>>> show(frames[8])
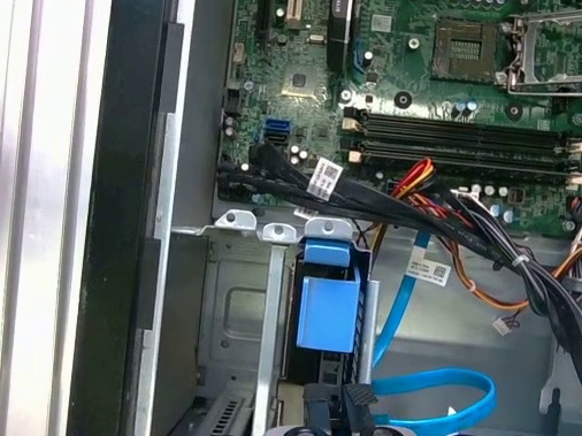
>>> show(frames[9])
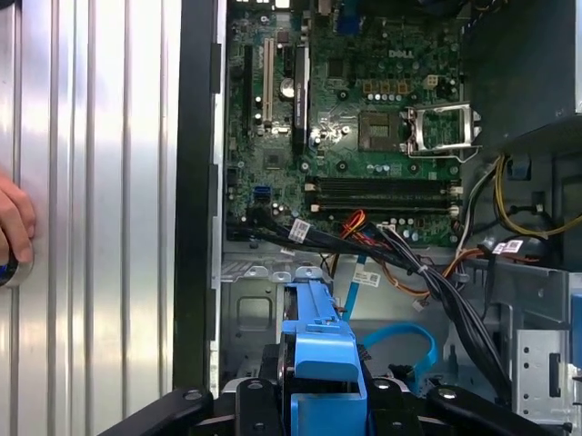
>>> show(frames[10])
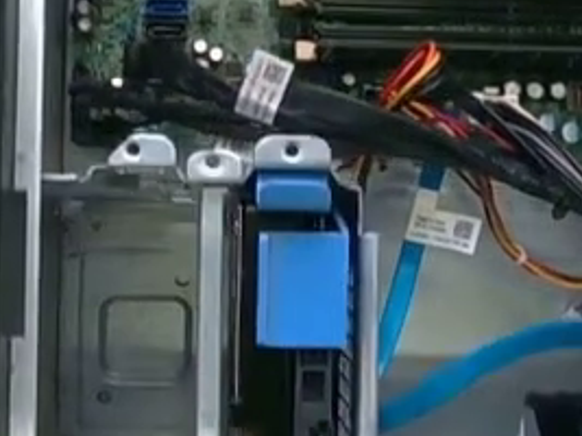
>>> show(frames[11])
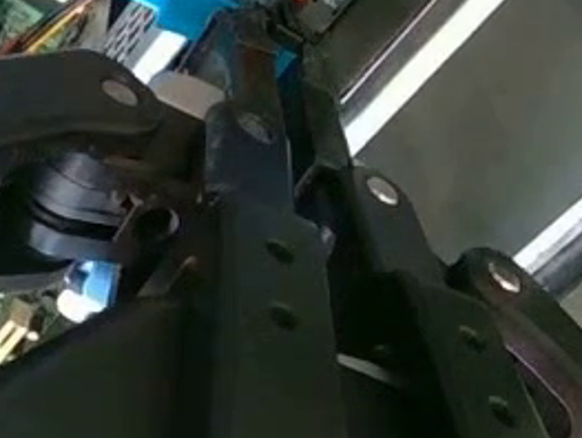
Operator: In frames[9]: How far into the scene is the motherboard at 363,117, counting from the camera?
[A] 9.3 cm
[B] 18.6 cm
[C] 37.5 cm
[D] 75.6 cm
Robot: C
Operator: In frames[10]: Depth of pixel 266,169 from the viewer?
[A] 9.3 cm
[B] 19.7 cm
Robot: B
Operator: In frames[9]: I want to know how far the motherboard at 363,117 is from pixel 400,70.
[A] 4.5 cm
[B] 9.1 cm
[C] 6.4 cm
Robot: C
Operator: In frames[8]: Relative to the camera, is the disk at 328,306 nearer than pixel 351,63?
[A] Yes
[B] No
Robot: A
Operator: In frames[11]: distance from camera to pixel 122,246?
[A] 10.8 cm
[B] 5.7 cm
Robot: A
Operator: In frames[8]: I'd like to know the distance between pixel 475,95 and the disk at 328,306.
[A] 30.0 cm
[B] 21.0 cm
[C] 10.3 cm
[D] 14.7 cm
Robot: B
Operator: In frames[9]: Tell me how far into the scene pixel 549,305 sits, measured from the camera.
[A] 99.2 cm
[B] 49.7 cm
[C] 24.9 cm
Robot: C
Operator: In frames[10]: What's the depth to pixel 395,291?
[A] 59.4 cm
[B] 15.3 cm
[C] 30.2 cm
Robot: C
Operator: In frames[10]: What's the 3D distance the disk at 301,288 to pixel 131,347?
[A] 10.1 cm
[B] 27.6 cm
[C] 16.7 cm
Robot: C
